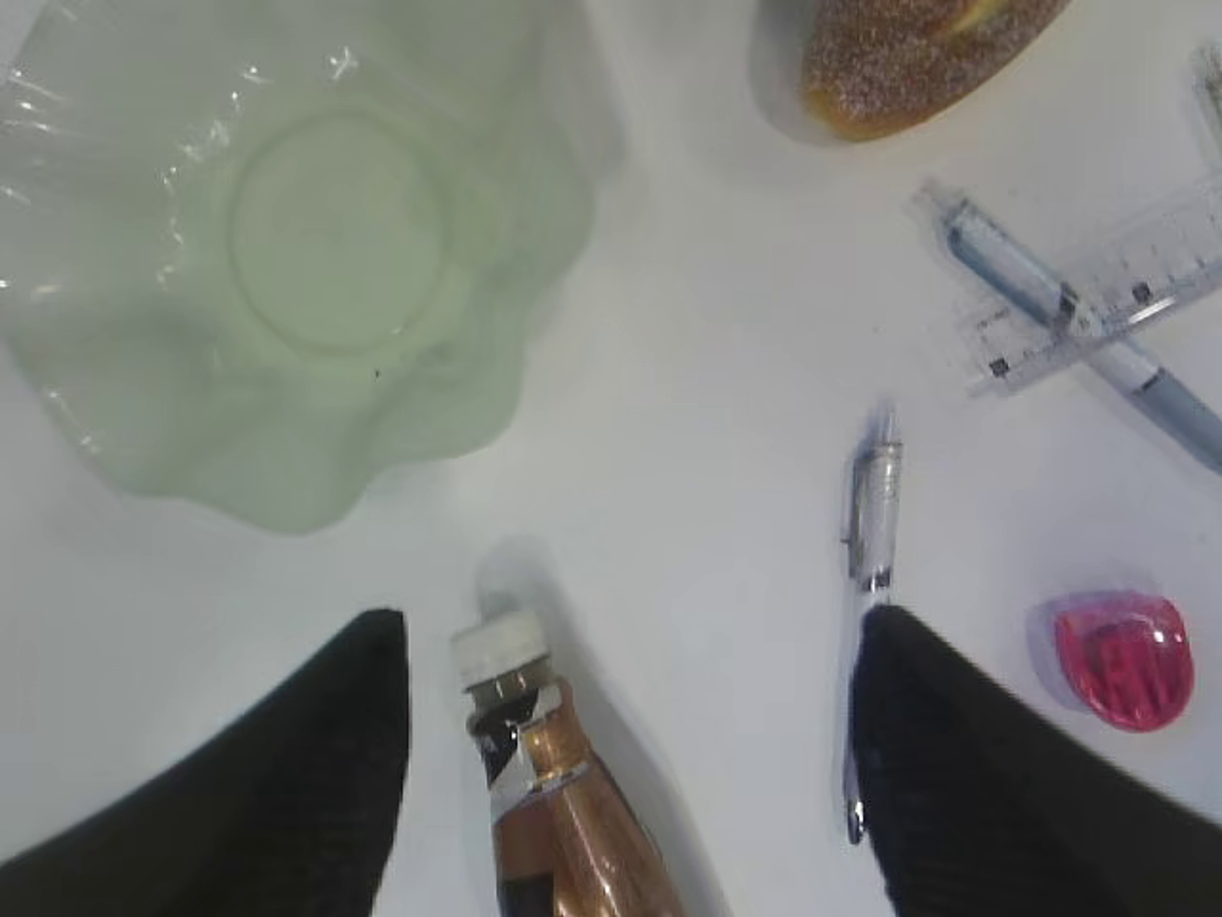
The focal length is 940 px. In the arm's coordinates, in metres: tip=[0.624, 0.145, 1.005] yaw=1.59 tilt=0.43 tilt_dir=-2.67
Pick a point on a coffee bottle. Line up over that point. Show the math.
Coffee bottle: at (558, 791)
Where the gripper would land: (742, 522)
Error right in the image ≈ -0.057 m
Error up in the image ≈ -0.086 m
Image right, in the arm's axes = (cos(yaw), sin(yaw)) = (cos(1.59), sin(1.59)) = (-0.019, 1.000)
Image up, in the arm's axes = (-sin(yaw), cos(yaw)) = (-1.000, -0.019)
Move = error right * image right + error up * image up = -0.057 * (-0.019, 1.000) + (-0.086) * (-1.000, -0.019) = (0.087, -0.055) m
New position = tip + move = (0.624, 0.145) + (0.087, -0.055) = (0.711, 0.090) m
Length of the move = sqrt(0.087^2 + (-0.055)^2) = 0.103 m
Lined up to begin with (within 0.02 m)? 0.103 >= 0.02, so no
